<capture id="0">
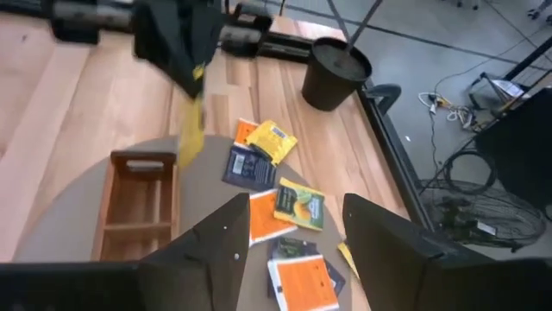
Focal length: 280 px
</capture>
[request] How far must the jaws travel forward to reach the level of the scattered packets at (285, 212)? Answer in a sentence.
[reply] That'd be 9.5 in.
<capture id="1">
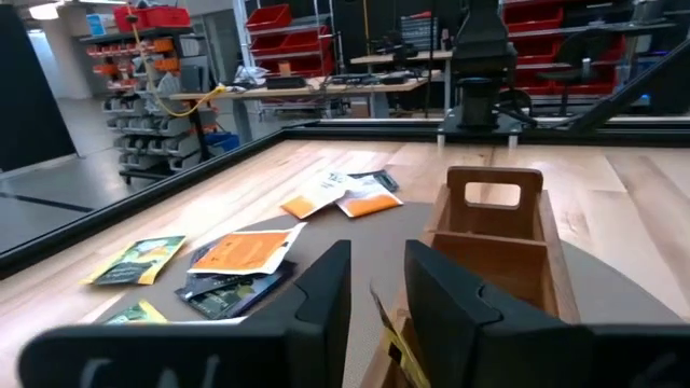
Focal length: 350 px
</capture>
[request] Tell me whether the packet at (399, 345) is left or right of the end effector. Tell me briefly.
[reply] From what I can see, right.
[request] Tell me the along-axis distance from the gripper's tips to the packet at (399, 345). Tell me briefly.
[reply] Estimated 0.7 in.
